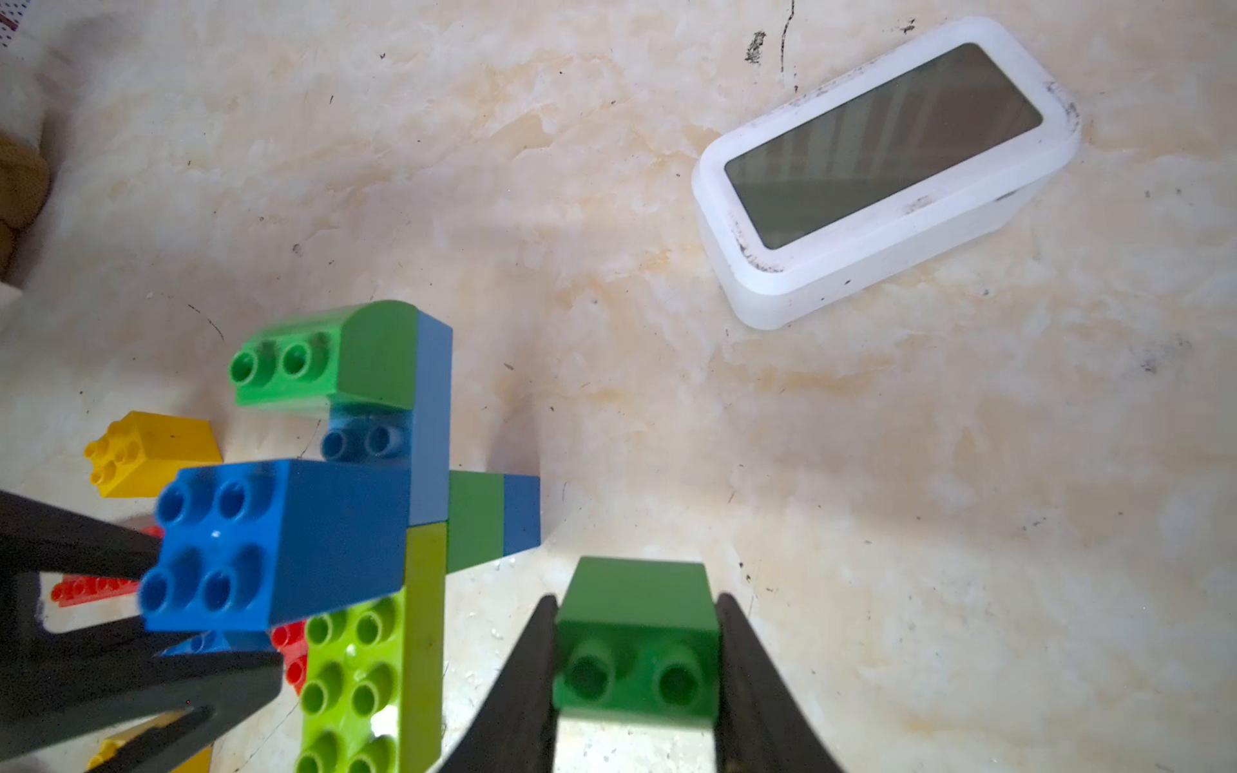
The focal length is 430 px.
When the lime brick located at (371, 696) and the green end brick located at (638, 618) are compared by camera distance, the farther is the lime brick.
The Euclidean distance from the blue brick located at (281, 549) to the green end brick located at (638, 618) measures 7 cm.
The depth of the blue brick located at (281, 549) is 9 cm.
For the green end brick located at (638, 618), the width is 3 cm.
